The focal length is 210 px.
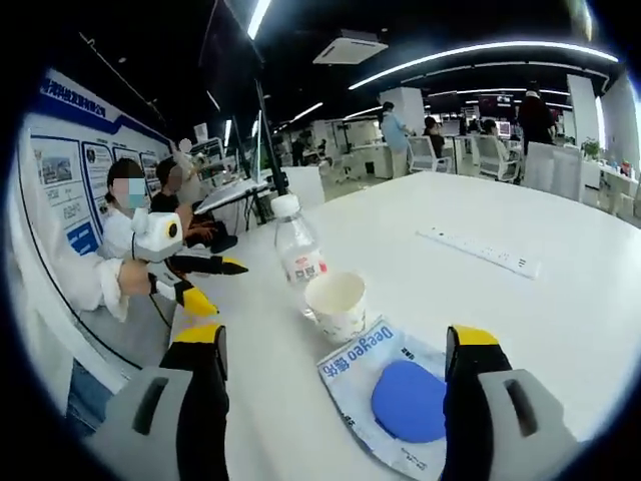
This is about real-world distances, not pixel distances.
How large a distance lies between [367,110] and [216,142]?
3.969 metres

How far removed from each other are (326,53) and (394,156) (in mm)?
2182

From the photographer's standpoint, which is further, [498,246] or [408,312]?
[498,246]

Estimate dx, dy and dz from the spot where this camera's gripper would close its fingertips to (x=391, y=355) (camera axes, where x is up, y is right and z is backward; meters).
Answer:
(-0.079, 0.053, -0.071)

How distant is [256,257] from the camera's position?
1.693 ft

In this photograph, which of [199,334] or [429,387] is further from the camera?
[429,387]

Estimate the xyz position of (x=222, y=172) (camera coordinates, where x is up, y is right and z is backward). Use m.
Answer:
(1.355, -2.465, -4.158)

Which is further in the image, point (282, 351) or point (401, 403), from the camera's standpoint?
point (282, 351)

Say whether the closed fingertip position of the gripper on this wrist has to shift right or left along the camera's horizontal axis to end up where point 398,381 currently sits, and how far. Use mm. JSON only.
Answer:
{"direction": "right", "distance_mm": 53}

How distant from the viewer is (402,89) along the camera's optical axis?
428.4 centimetres

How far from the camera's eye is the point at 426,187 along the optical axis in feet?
2.503

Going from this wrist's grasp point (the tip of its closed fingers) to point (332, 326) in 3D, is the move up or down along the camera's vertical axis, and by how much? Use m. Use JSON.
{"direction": "down", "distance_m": 0.041}

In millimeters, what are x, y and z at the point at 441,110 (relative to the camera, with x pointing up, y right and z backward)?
(2054, 1817, -2772)

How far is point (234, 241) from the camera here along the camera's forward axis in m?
0.620

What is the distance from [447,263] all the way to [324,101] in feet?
19.012

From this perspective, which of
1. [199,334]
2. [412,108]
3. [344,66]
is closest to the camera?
[199,334]

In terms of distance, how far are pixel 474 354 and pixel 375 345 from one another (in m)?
0.162

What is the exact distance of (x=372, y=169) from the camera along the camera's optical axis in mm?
4861

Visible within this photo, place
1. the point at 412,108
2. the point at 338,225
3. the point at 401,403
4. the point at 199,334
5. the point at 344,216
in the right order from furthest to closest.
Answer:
the point at 412,108, the point at 344,216, the point at 338,225, the point at 401,403, the point at 199,334

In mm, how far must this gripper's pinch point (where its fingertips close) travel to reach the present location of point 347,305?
74

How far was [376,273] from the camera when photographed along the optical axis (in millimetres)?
363

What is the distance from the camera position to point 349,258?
0.428m

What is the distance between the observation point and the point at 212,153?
416.9cm

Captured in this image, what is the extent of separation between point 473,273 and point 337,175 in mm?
4913

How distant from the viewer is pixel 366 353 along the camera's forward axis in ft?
0.674

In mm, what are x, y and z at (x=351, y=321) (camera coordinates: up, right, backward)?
(-90, 19, -203)

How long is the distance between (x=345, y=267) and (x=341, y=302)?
0.639ft
